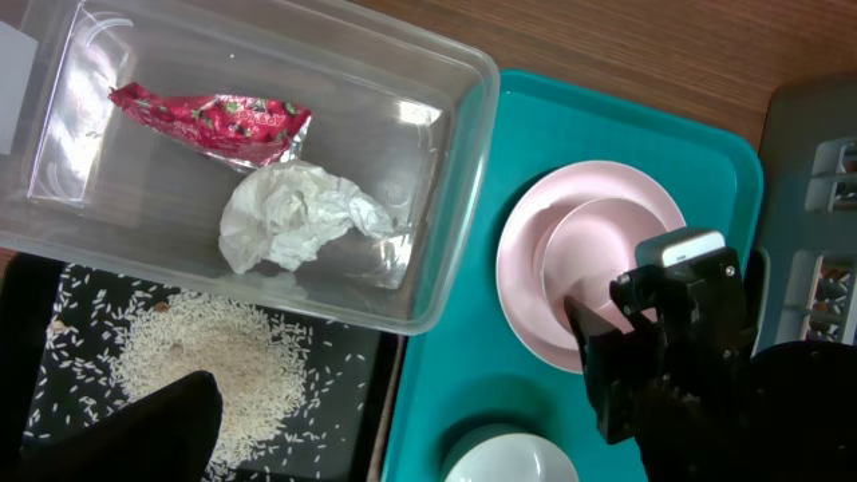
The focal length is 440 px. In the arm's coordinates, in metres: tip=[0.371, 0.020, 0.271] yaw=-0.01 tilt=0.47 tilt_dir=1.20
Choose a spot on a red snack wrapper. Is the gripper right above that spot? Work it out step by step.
Red snack wrapper: pixel (243, 129)
Where the gripper would land: (369, 276)
Offset right in the picture: about -0.097 m
Offset up in the picture: about 0.114 m
Picture right, in the arm's axes = (cos(yaw), sin(yaw)) = (cos(-0.01), sin(-0.01)) = (1.000, -0.010)
Picture up, in the arm's axes = (-sin(yaw), cos(yaw)) = (0.010, 1.000)
Move = offset right * picture right + offset up * picture up = -0.097 * (1.000, -0.010) + 0.114 * (0.010, 1.000) = (-0.096, 0.115) m
New position = tip + move = (0.371, 0.020) + (-0.096, 0.115) = (0.275, 0.135) m
Length of the move = sqrt((-0.096)^2 + 0.115^2) = 0.150 m
Lined up (within 0.02 m)? 0.150 >= 0.02, so no
